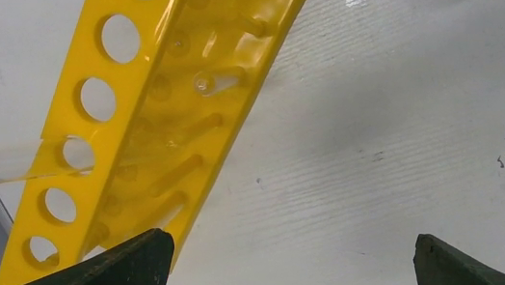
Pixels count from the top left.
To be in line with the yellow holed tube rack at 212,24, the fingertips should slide 5.4 cm left.
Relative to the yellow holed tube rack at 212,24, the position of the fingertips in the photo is lower.
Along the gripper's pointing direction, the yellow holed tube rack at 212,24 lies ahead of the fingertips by 16.3 cm.
